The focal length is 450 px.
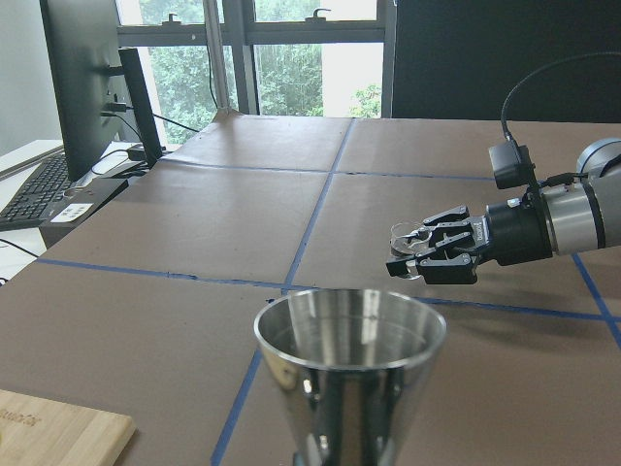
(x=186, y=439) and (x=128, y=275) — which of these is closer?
(x=186, y=439)

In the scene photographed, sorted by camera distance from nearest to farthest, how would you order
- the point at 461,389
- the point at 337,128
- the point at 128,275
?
the point at 461,389 < the point at 128,275 < the point at 337,128

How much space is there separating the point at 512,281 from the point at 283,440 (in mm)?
377

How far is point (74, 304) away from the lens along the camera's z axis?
23.60 inches

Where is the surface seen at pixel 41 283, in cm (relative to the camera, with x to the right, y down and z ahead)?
(-38.4, 6.9, 64.1)

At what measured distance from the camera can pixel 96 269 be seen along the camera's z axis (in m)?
0.668

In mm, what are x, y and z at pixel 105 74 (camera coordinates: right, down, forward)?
(-457, -358, 1001)

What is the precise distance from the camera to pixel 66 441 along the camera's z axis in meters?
0.401

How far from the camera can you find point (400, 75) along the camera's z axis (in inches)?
69.25

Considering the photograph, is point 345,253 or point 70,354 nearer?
point 70,354

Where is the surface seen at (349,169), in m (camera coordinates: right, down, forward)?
(0.083, -0.141, 0.965)

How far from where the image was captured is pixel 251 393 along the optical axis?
18.20 inches

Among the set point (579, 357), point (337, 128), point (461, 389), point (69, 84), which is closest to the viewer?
point (461, 389)

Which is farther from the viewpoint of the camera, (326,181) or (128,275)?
(326,181)

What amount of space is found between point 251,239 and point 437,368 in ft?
1.192

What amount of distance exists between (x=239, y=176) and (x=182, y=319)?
17.76 inches

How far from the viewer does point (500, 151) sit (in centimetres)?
50.5

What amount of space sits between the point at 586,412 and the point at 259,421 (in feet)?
1.027

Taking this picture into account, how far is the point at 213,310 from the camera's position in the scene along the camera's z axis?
57.9 centimetres

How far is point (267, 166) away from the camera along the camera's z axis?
99.7 cm

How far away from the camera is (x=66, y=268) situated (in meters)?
0.673

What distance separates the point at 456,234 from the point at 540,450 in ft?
0.810

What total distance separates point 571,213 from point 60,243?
0.731 meters
